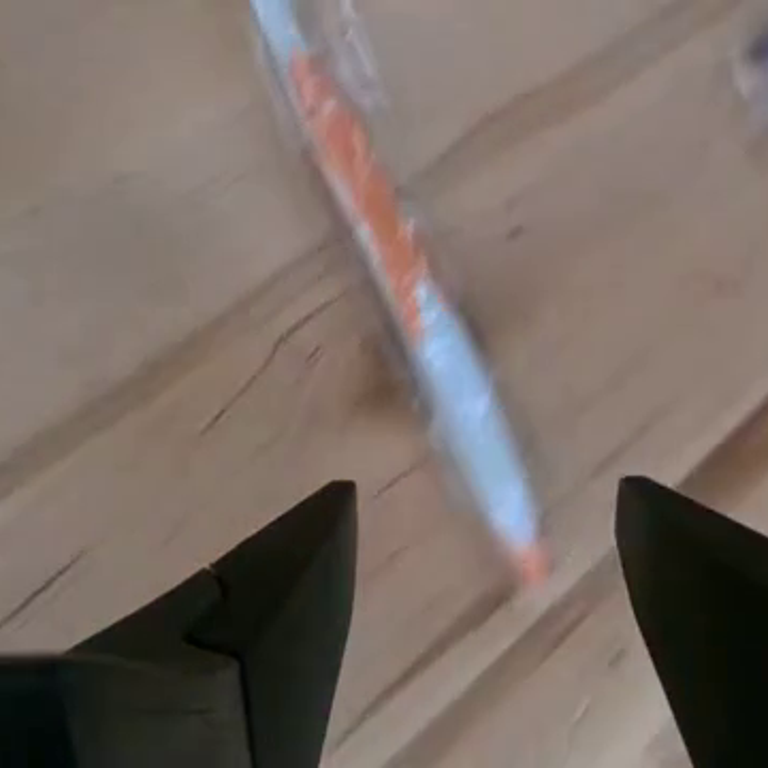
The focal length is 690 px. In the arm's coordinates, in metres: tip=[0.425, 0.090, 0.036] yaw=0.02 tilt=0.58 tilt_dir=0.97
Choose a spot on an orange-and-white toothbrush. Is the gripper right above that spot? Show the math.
Orange-and-white toothbrush: pixel (404, 289)
Spot straight below the gripper: (417, 489)
Gap right in the picture ≈ -0.004 m
Gap up in the picture ≈ 0.042 m
Picture right, in the arm's axes = (cos(yaw), sin(yaw)) = (cos(0.02), sin(0.02)) = (1.000, 0.020)
Picture up, in the arm's axes = (-sin(yaw), cos(yaw)) = (-0.020, 1.000)
Move = gap right × picture right + gap up × picture up = -0.004 × (1.000, 0.020) + 0.042 × (-0.020, 1.000) = (-0.005, 0.042) m
Goal = tip + move = (0.425, 0.090) + (-0.005, 0.042) = (0.420, 0.132) m
Distance to move = √((-0.005)² + 0.042²) = 0.042 m
Lined up (within 0.02 m)? 0.042 ≥ 0.02, so no
